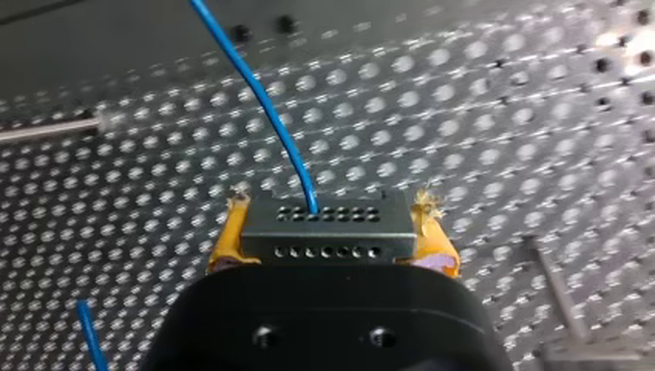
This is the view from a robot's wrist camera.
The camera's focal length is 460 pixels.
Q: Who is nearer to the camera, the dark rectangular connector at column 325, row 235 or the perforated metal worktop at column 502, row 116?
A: the dark rectangular connector
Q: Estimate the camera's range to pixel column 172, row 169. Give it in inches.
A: approx. 13.0 in
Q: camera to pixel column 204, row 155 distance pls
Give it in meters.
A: approx. 0.320 m
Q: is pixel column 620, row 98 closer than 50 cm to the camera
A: yes
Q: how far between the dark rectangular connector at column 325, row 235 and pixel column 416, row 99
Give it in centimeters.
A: approx. 17.8 cm
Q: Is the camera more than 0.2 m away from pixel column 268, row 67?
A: yes
